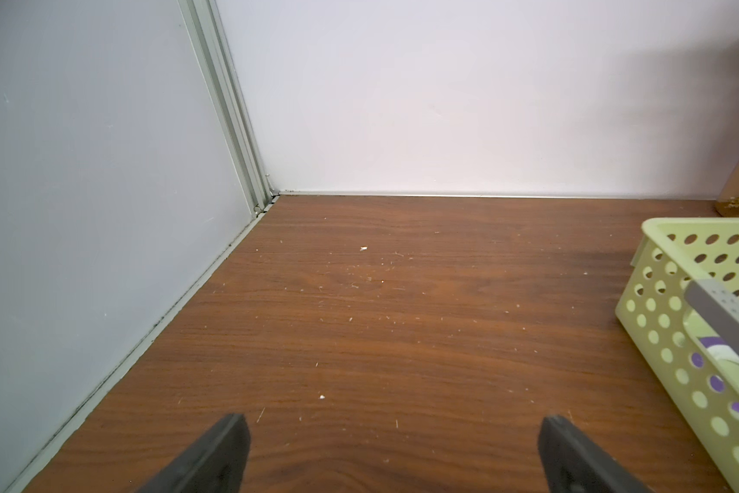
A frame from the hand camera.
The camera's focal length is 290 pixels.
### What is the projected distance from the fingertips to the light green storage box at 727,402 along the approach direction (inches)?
1.6 inches along the approach axis.

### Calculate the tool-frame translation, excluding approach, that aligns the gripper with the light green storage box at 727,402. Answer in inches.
To center the light green storage box at 727,402 on the tool axis, the gripper moves 6.8 inches right and 1.8 inches down.

